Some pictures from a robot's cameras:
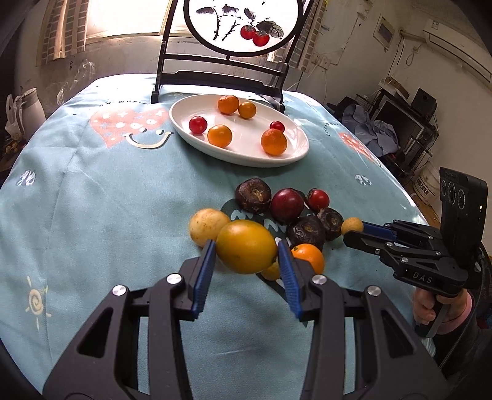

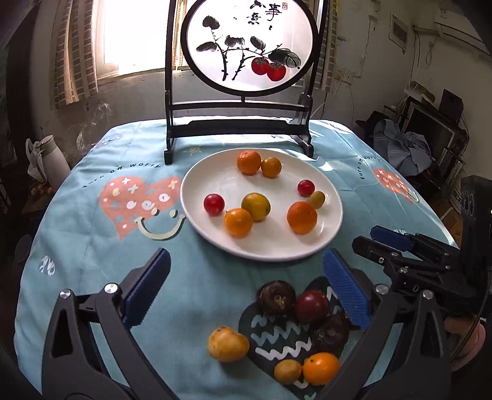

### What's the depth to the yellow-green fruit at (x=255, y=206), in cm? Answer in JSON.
{"value_cm": 25.2}

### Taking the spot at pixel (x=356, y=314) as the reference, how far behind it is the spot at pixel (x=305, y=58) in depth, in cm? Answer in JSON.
{"value_cm": 26.7}

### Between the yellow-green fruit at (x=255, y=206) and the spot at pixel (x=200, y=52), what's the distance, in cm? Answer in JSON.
{"value_cm": 35.5}

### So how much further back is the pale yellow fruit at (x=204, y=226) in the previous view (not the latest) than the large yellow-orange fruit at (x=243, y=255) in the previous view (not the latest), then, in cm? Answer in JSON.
{"value_cm": 4.5}

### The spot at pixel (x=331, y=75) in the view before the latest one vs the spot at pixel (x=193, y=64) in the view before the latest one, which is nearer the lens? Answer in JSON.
{"value": "spot at pixel (x=193, y=64) in the view before the latest one"}

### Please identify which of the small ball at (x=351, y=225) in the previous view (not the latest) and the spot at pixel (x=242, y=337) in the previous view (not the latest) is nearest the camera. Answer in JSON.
{"value": "spot at pixel (x=242, y=337) in the previous view (not the latest)"}

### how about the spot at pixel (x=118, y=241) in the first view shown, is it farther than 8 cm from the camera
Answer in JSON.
{"value": true}

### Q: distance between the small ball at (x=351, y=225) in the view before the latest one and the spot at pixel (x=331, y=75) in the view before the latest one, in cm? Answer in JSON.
{"value_cm": 143.9}

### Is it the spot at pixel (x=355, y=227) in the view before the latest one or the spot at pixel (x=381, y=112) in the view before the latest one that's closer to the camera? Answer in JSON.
{"value": "spot at pixel (x=355, y=227) in the view before the latest one"}

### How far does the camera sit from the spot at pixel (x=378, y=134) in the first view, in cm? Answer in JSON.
{"value_cm": 98.8}

